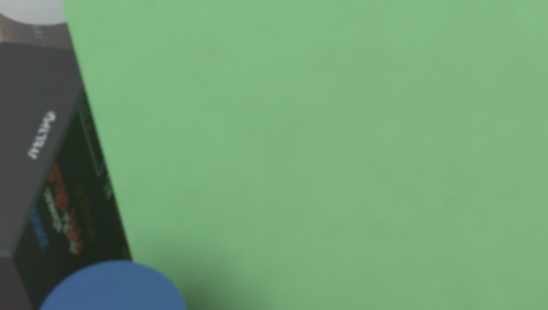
Looking at the spot at (273, 287) and the spot at (368, 132), what sits nearer the lens is the spot at (368, 132).
Relative to the camera, the spot at (209, 264) sits at a depth of 11.6 inches.
The distance separating the spot at (273, 287) and the spot at (344, 209) is roughly 1.4 inches.
